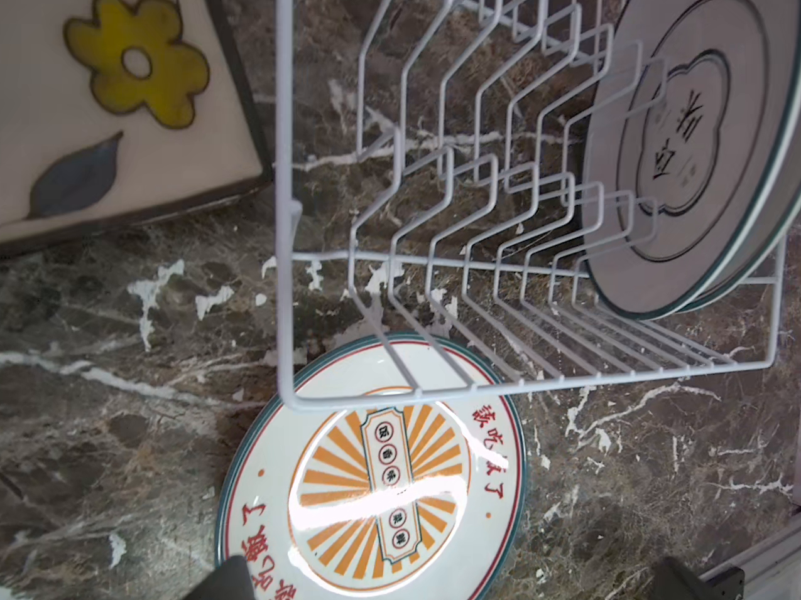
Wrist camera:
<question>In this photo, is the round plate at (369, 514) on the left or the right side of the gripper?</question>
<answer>left</answer>
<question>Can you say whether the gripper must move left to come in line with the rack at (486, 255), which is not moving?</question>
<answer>No</answer>
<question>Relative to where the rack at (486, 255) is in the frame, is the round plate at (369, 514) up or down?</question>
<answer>down</answer>
